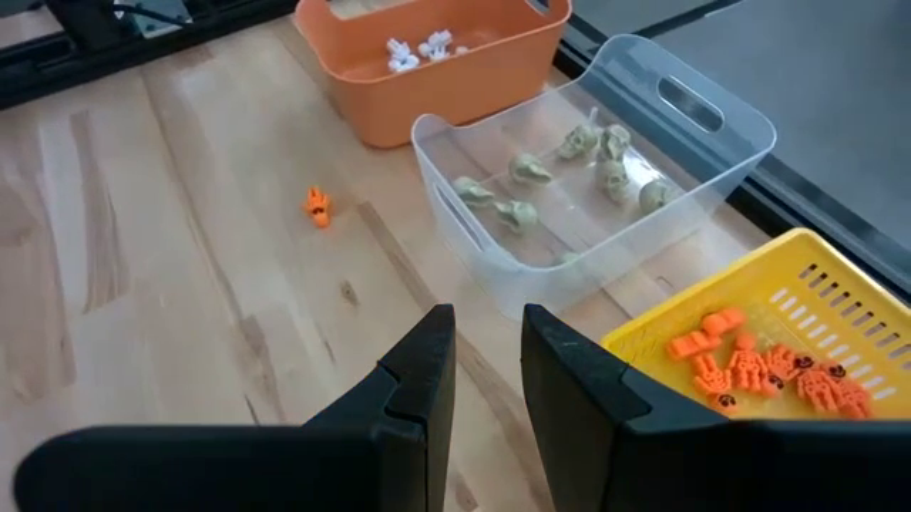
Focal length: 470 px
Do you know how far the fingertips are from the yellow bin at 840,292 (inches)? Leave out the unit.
10.0
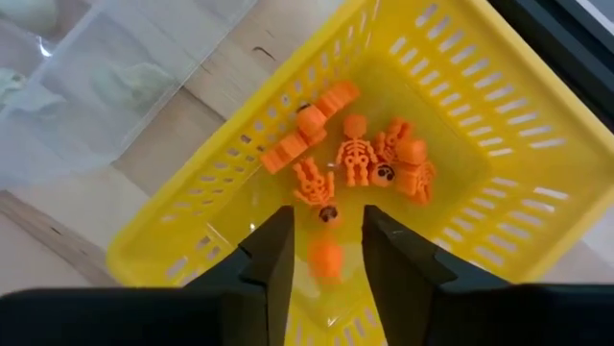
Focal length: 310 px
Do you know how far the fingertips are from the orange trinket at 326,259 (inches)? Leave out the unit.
2.0
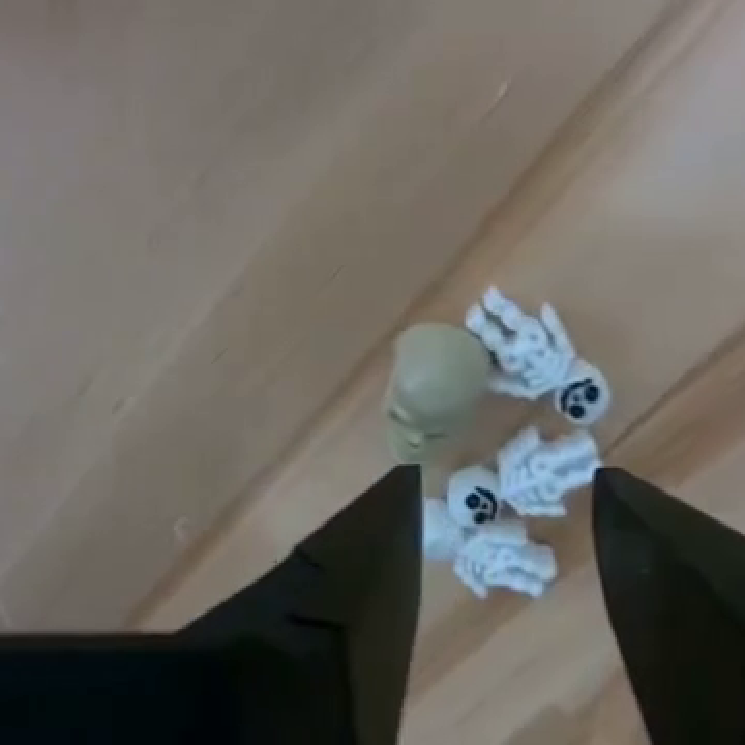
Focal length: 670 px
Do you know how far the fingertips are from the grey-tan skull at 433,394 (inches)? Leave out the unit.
1.0
